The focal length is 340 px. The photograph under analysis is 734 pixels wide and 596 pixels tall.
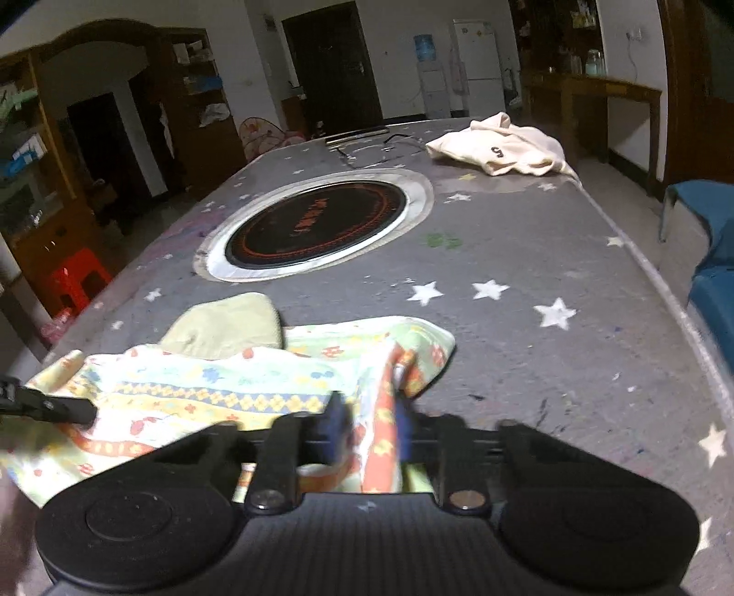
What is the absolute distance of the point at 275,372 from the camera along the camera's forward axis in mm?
181

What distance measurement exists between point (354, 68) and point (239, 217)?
457.6cm

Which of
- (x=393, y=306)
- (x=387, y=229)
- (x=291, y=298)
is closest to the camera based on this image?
(x=393, y=306)

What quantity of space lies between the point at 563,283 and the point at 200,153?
393.7 centimetres

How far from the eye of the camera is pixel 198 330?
22.3 cm

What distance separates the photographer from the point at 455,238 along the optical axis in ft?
0.957

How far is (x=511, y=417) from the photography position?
0.499 feet

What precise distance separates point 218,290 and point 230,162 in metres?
4.015

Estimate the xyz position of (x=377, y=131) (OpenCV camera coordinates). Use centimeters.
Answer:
(2.9, -46.0, 75.8)

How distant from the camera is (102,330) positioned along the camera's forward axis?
1.043ft

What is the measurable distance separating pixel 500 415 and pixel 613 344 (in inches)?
3.52

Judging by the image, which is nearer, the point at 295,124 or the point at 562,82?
the point at 562,82

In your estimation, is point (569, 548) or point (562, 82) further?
point (562, 82)

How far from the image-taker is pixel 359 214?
0.384m

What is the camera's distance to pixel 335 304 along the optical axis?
0.252 meters

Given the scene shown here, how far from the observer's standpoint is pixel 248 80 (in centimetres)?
317.8

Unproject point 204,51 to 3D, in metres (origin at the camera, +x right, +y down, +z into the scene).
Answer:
(-1.925, -3.175, 2.785)

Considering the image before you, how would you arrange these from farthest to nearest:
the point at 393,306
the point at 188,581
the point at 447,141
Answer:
1. the point at 447,141
2. the point at 393,306
3. the point at 188,581

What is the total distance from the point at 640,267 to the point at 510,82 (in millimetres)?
4634

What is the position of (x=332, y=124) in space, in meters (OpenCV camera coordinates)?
(-0.476, -2.709, 4.252)

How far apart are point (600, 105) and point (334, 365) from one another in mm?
3126

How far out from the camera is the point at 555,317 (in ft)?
0.638

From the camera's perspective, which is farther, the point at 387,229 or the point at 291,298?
the point at 387,229
